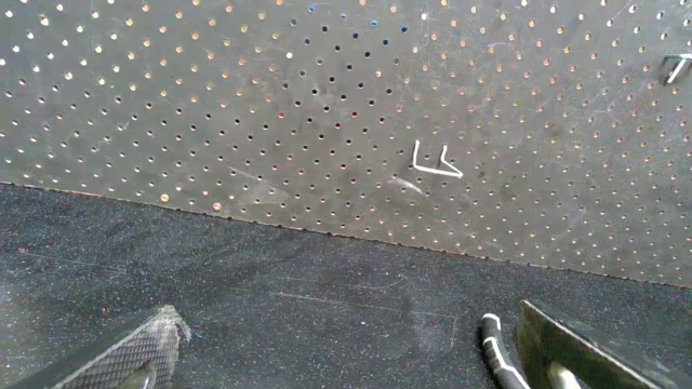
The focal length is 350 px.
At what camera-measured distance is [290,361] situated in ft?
0.794

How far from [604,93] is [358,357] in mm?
311

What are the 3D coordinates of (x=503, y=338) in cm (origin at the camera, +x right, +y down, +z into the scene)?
(14.2, 12.4, 30.0)

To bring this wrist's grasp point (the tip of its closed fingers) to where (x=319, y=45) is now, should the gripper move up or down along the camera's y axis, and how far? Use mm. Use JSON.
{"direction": "up", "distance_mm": 160}

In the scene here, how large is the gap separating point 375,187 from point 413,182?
0.124 ft

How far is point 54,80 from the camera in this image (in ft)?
0.974

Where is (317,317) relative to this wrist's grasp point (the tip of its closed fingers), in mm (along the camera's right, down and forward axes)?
(-17, 61, 183)

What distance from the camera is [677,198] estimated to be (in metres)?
0.361

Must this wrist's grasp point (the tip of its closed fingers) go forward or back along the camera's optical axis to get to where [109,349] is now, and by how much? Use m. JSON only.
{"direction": "back", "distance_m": 0.022}

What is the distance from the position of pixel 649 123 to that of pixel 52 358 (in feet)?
1.657

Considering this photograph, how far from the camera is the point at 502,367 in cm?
26.5

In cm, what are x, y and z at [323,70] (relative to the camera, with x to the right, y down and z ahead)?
(-1.3, -10.7, 29.9)

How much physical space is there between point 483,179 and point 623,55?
0.151m

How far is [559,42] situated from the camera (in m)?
0.289

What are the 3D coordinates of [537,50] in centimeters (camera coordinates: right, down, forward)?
(16.7, -12.2, 29.2)

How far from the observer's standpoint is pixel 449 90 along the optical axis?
30.7cm

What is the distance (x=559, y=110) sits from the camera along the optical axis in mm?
317

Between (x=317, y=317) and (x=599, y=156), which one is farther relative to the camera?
(x=599, y=156)

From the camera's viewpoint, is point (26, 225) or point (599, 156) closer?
point (26, 225)

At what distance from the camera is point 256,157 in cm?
33.2

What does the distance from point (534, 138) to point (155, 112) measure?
1.150 ft

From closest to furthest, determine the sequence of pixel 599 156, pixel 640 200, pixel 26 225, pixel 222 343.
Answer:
pixel 222 343, pixel 26 225, pixel 599 156, pixel 640 200

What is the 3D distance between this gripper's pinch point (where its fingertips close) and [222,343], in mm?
182

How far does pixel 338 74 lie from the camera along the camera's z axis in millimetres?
301

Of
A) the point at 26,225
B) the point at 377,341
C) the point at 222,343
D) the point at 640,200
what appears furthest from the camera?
the point at 640,200

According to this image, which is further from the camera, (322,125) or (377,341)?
(322,125)

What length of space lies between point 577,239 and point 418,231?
0.180 meters
